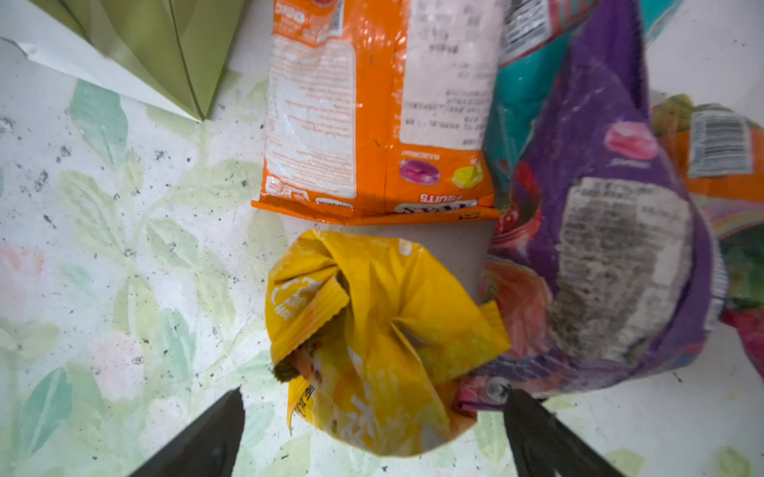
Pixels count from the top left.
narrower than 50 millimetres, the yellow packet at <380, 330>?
no
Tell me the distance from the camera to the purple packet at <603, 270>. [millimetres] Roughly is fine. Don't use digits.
ninety-one millimetres
